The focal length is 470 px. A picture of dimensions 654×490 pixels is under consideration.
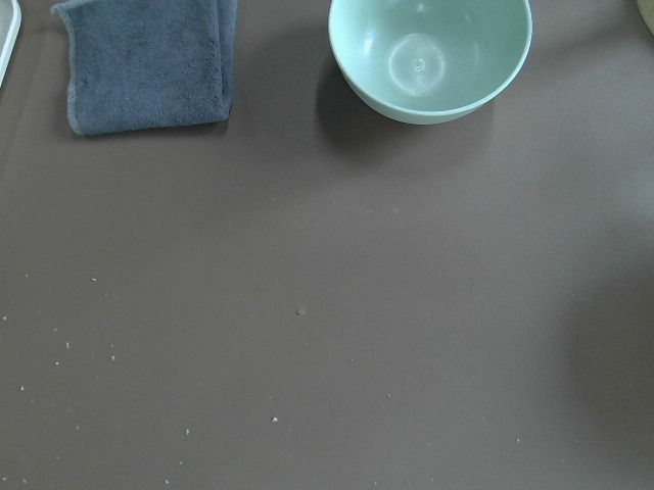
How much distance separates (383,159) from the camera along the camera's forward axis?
14.13 inches

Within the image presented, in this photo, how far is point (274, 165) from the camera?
36.2cm

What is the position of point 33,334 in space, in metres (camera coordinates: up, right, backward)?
(-0.067, -0.218, -0.348)

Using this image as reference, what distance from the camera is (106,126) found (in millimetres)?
363

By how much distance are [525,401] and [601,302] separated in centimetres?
8.9

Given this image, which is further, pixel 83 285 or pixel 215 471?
pixel 83 285

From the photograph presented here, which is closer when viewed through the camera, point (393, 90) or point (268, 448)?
point (268, 448)

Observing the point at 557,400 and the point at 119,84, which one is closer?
the point at 557,400

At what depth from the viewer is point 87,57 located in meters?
0.37

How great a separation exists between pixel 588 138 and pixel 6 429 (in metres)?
0.48

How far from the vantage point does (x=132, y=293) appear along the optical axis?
1.149 ft

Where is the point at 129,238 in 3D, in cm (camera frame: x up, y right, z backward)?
(0.4, -15.0, -35.7)

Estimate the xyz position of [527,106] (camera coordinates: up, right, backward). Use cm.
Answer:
(10.5, 15.2, -36.1)

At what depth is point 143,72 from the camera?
14.55 inches

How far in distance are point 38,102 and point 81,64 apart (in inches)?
1.86

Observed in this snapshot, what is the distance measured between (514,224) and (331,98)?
0.17 metres

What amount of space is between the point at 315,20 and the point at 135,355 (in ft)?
0.96

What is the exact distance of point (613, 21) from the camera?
0.37 meters

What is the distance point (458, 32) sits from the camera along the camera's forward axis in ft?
1.17

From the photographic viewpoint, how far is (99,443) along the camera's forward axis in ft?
1.09

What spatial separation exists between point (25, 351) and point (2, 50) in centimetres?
24.3
